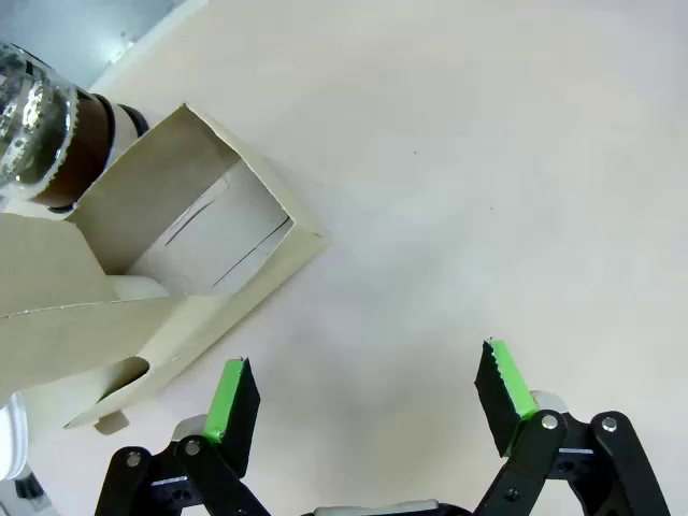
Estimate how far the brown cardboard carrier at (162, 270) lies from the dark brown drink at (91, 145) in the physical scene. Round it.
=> 10 centimetres.
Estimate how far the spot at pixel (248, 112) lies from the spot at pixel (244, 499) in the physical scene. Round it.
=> 25 centimetres.
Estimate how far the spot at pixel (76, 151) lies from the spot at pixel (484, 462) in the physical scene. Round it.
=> 33 centimetres.
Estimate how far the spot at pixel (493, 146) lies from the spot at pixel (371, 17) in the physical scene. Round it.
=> 13 centimetres.
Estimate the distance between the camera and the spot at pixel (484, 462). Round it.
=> 22 centimetres.
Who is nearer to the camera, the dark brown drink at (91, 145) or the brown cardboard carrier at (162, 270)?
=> The dark brown drink.
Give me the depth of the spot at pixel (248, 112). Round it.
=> 26 centimetres.
